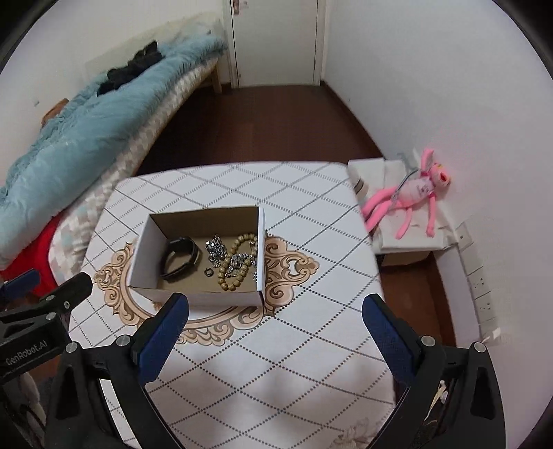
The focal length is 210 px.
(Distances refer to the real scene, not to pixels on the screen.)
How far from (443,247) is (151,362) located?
2.787 feet

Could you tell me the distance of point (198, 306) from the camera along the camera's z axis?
0.279 m

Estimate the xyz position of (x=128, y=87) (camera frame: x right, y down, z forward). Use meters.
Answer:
(-0.600, -0.602, 0.557)

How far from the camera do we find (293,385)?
0.221 m

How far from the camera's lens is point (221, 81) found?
5.580ft

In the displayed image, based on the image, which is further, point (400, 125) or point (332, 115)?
point (332, 115)

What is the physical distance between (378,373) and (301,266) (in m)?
0.197

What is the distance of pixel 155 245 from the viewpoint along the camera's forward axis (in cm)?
29.6

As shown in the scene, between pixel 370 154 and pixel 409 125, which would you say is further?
pixel 370 154

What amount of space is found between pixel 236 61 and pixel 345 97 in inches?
44.19

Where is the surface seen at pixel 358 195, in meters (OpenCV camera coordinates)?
(0.213, -0.100, 0.508)

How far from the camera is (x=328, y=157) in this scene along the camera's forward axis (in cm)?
113.8

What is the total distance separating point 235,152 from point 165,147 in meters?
0.537

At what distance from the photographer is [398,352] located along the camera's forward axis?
6.7 cm

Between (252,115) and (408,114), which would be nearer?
(408,114)

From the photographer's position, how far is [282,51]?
1479 millimetres

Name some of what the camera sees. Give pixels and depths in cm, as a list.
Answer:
- pink plush toy [411,197]: 64.7 cm
- box [145,252]: 26.7 cm

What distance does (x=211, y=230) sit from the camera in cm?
32.0
